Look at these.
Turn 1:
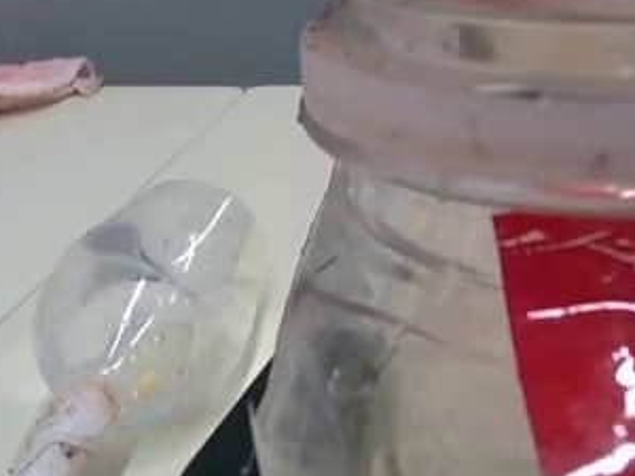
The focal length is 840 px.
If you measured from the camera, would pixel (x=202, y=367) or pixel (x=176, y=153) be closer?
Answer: pixel (x=202, y=367)
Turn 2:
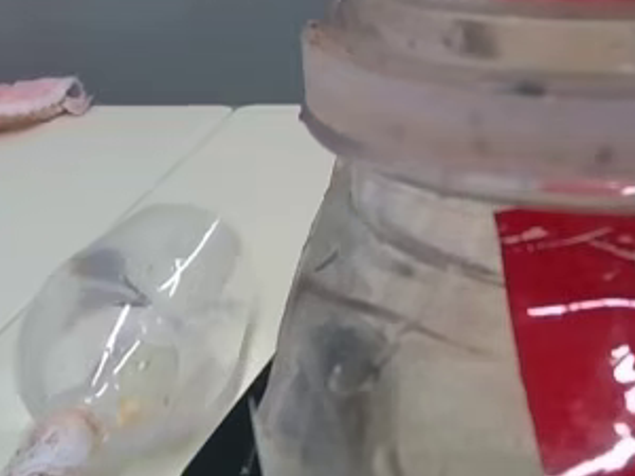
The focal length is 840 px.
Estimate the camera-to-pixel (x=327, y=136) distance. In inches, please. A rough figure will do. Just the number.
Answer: 3
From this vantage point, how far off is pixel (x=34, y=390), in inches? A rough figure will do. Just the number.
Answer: 12
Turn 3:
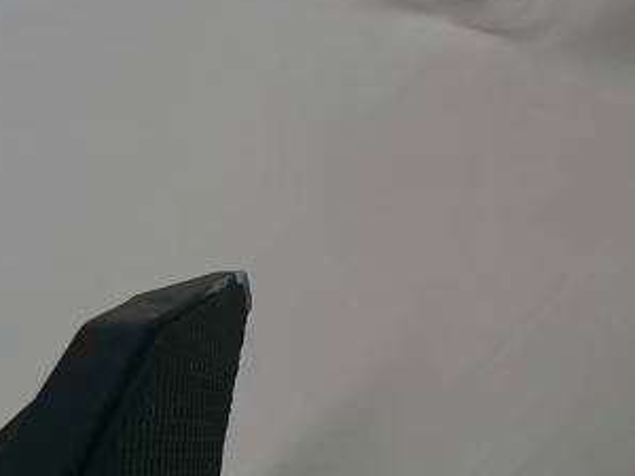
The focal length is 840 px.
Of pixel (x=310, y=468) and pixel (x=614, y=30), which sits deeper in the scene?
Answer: pixel (x=614, y=30)
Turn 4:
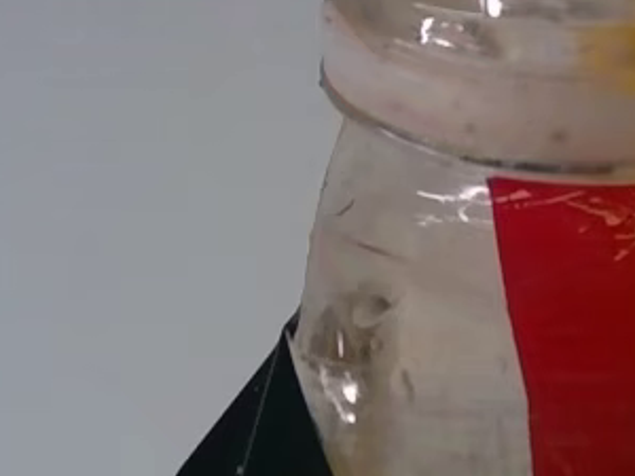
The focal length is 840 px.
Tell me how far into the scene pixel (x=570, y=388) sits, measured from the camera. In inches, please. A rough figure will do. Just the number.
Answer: 2
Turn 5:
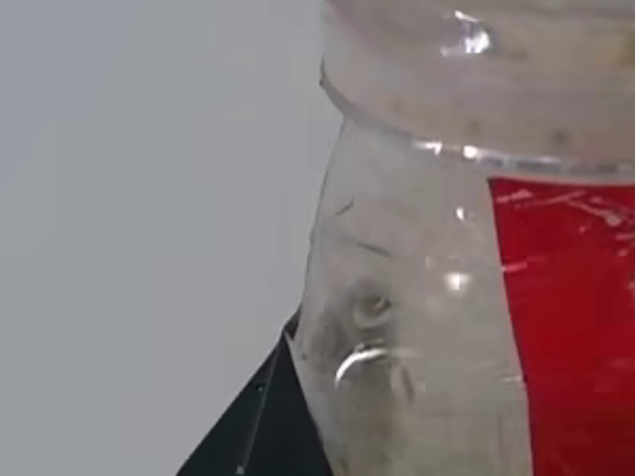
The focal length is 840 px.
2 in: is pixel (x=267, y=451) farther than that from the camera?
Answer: yes
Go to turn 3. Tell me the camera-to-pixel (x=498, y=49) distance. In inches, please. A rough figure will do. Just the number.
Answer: 10
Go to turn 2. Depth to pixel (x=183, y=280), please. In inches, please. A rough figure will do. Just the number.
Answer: 13
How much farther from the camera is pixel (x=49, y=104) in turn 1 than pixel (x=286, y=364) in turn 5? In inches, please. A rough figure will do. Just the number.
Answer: 25
